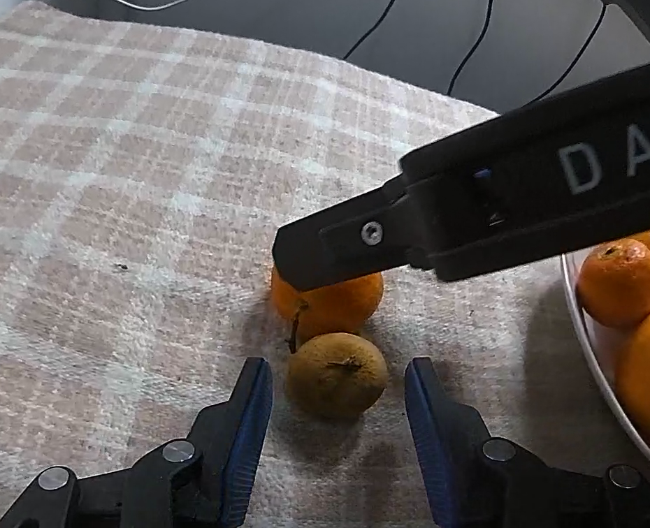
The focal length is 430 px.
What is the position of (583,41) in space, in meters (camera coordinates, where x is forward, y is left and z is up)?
(0.356, -0.276, 0.240)

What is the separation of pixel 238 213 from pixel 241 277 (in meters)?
0.031

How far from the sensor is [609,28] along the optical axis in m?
0.337

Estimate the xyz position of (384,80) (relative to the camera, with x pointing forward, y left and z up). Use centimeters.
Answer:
(28.0, -4.1, 12.8)

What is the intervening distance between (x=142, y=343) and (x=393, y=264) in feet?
0.272

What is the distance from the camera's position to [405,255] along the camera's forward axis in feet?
0.316

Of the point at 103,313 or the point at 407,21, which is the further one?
the point at 407,21

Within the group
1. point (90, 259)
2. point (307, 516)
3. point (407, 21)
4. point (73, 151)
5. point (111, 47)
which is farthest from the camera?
point (407, 21)

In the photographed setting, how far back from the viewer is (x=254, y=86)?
230 millimetres

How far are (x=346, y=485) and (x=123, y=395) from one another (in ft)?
0.237

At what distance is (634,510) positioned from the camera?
0.053 m

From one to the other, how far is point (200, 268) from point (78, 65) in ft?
0.538

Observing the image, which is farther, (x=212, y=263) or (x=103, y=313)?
(x=212, y=263)

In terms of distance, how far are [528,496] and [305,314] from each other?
88mm

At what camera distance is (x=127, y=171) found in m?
0.168

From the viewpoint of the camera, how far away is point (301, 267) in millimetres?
115

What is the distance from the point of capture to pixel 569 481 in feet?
0.219

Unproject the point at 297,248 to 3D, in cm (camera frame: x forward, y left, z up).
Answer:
(11.4, 0.7, 0.4)

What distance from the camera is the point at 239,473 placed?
8.2cm

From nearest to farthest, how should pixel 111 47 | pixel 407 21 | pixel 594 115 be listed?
pixel 594 115
pixel 111 47
pixel 407 21

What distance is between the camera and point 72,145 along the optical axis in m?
0.168

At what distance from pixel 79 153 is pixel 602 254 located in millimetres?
232
